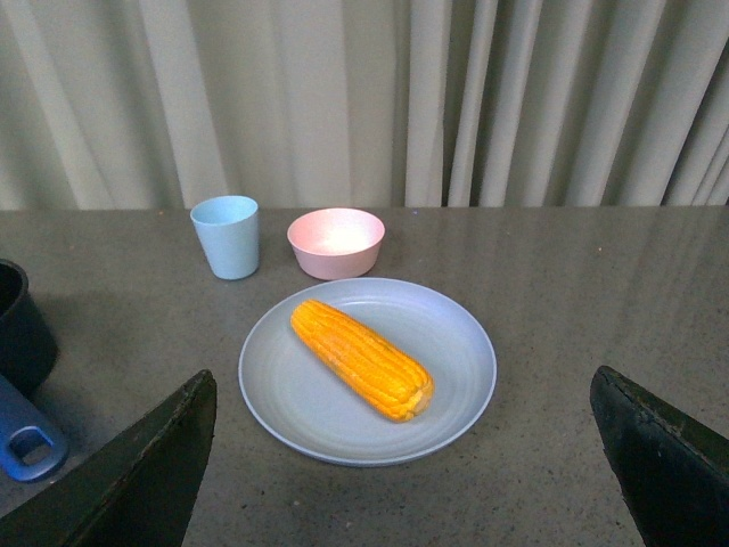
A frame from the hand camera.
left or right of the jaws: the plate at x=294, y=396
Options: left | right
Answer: left
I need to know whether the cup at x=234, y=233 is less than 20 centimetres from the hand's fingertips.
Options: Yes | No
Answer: No
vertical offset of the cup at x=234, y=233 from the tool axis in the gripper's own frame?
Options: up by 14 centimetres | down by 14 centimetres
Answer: down by 14 centimetres
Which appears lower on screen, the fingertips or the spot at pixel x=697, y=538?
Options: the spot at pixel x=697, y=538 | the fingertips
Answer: the spot at pixel x=697, y=538
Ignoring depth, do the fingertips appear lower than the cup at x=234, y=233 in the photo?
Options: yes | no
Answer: yes
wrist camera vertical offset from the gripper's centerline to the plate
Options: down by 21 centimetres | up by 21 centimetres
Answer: down by 21 centimetres
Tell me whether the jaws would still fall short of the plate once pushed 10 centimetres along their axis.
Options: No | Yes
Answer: Yes
